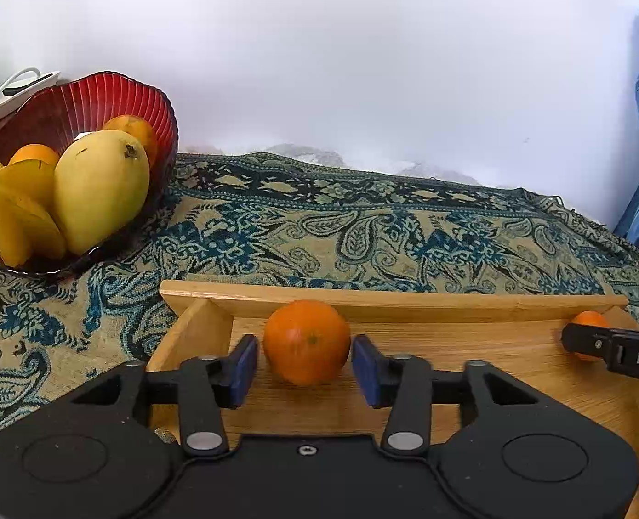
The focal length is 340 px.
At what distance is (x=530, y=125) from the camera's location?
1.344 feet

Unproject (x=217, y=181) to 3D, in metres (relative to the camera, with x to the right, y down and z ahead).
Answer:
(-0.103, -0.079, 0.330)

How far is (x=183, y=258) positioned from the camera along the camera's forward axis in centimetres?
23.5

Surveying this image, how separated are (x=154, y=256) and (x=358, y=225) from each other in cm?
16.7

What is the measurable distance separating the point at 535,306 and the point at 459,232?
116 millimetres

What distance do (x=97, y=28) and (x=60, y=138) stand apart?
0.193 metres

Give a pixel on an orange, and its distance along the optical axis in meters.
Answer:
(306, 341), 0.149 meters

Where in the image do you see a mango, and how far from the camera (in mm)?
(99, 194), 192 mm

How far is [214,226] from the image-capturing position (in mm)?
268

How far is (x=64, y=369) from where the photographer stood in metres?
0.155

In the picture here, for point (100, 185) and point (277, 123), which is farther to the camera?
point (277, 123)

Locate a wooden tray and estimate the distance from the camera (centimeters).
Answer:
(401, 299), 19.7 centimeters

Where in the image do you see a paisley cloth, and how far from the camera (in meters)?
(355, 227), 0.287 meters

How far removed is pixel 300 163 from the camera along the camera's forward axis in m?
0.392

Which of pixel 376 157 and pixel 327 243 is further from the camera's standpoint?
pixel 376 157

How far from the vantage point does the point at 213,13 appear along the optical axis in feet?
1.058

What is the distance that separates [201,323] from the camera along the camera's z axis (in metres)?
0.168

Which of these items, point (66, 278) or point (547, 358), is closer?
point (547, 358)

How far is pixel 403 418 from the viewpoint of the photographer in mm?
70

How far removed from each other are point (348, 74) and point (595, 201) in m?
0.508

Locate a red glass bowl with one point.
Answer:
(79,107)

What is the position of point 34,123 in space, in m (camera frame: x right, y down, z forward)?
(-0.291, -0.141, 0.240)
